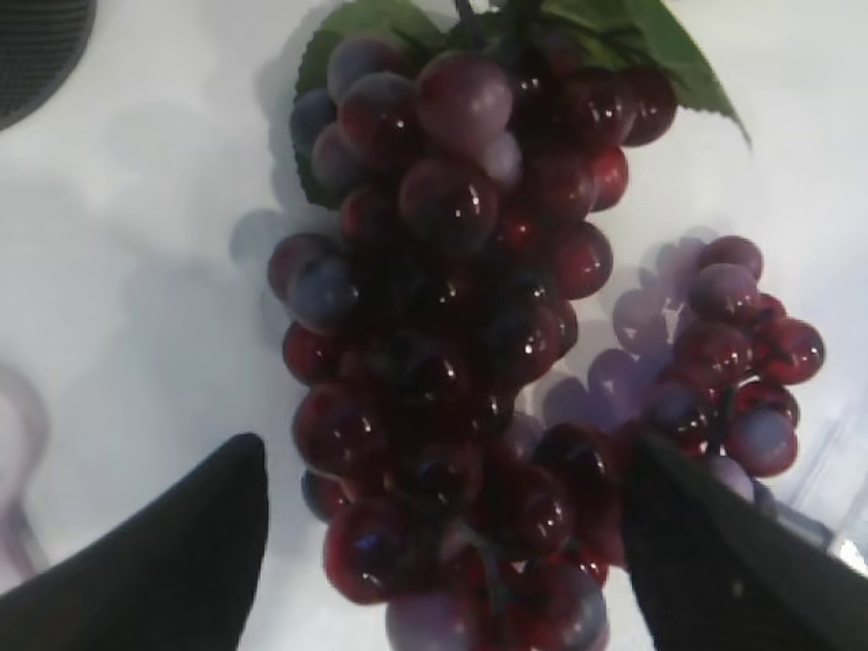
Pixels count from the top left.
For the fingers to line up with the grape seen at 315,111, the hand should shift 3.0 cm left.
